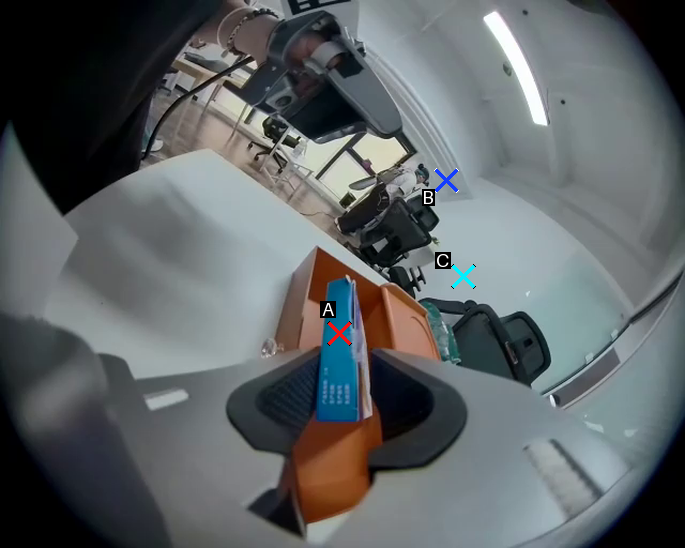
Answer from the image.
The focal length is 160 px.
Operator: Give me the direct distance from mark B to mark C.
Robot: 198 cm.
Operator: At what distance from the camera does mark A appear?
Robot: 10 cm.
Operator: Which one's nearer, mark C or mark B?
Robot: Mark C.
